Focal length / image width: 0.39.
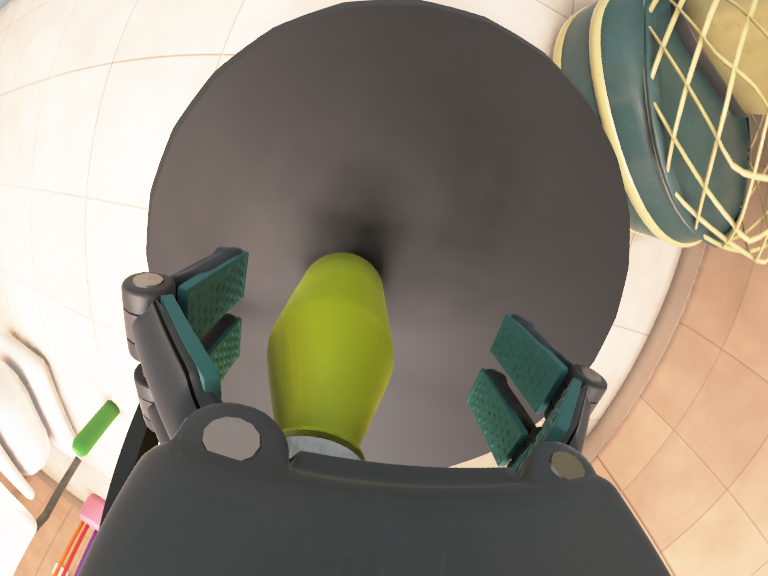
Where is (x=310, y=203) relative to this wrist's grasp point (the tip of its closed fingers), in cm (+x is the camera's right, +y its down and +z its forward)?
(-4.1, -7.6, 5.8)

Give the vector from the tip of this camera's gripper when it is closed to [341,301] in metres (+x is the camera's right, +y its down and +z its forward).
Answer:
(-0.011, -0.016, -0.010)

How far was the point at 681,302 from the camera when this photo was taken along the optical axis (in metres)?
0.549

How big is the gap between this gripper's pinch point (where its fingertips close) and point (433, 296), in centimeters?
9.6

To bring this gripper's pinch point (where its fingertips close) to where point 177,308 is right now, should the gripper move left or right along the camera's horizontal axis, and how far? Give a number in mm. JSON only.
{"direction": "left", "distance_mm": 42}

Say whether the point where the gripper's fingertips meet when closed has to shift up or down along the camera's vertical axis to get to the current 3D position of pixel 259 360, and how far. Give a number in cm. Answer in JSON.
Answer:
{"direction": "down", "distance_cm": 3.7}

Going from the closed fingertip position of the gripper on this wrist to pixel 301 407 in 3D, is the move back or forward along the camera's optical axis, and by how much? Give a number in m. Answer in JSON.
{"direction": "back", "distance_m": 0.049}

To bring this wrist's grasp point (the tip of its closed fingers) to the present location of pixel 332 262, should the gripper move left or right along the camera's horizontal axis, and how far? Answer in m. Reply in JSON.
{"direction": "left", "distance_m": 0.023}

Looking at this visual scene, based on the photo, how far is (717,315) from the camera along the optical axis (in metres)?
0.424

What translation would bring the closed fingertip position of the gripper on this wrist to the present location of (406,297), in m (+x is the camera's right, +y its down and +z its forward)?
(0.022, -0.014, 0.084)

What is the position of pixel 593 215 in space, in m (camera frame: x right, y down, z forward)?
(0.170, -0.059, 0.198)

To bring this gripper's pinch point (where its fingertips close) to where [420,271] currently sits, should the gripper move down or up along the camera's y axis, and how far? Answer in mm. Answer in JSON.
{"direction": "up", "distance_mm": 32}

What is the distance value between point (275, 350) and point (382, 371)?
1.58 inches

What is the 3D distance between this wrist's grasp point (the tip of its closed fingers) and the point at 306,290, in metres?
0.035

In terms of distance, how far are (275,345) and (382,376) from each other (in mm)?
41

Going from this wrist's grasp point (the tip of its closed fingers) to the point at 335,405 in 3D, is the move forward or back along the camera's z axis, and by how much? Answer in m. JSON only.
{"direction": "back", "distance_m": 0.047}

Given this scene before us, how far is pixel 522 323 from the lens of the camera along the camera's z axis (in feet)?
0.385

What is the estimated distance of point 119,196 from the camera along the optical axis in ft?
1.450

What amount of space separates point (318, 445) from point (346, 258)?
5.05 inches

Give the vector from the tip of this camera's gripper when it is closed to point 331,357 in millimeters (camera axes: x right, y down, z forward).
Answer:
(-11, 1, -34)
